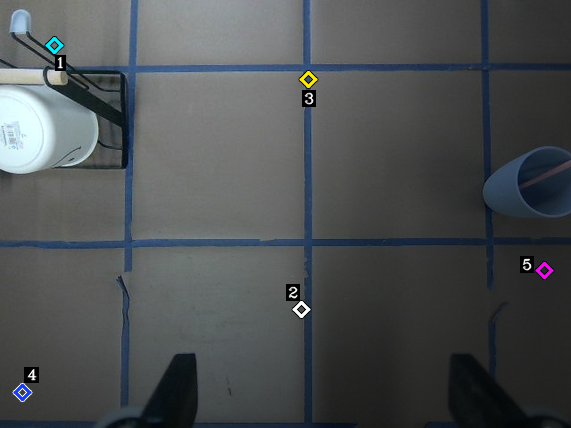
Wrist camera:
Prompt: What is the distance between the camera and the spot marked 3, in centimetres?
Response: 56.4 cm

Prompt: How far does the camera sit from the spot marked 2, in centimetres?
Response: 54.7 cm

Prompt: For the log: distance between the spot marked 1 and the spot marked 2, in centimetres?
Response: 49.8 cm

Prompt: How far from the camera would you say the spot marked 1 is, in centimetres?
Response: 57.0 cm

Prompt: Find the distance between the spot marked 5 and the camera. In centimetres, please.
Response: 54.7 cm

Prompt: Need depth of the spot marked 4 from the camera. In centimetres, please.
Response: 54.4 cm

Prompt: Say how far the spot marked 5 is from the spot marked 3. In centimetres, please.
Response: 40.7 cm

